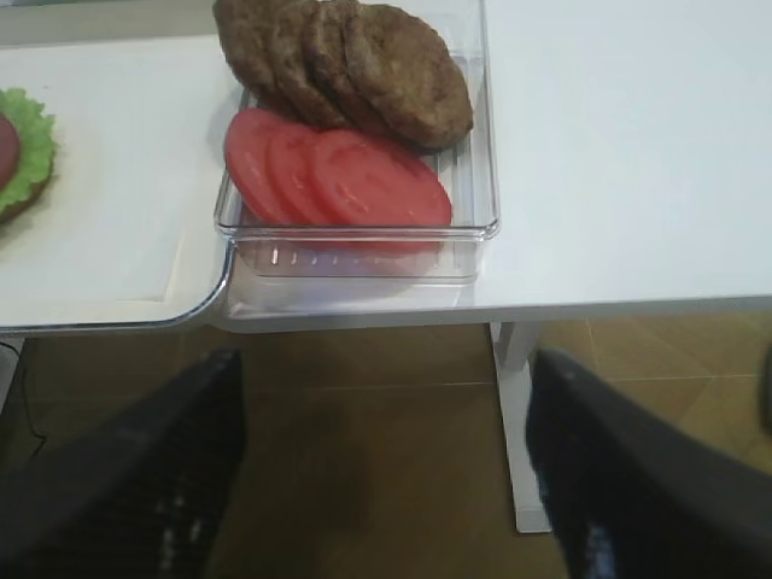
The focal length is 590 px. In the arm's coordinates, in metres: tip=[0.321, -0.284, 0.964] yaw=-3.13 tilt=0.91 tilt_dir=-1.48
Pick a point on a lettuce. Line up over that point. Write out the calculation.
Lettuce: pixel (35, 145)
Where the gripper would land: (423, 508)
Offset right in the image ≈ -0.216 m
Offset up in the image ≈ 0.197 m
Image right, in the arm's axes = (cos(yaw), sin(yaw)) = (cos(-3.13), sin(-3.13)) = (-1.000, -0.012)
Image up, in the arm's axes = (-sin(yaw), cos(yaw)) = (0.012, -1.000)
Move = offset right * image right + offset up * image up = -0.216 * (-1.000, -0.012) + 0.197 * (0.012, -1.000) = (0.218, -0.194) m
Target = tip + move = (0.321, -0.284) + (0.218, -0.194) = (0.539, -0.478) m
Length of the move = sqrt(0.218^2 + (-0.194)^2) = 0.292 m
Already lined up (within 0.02 m)? 0.292 >= 0.02, so no
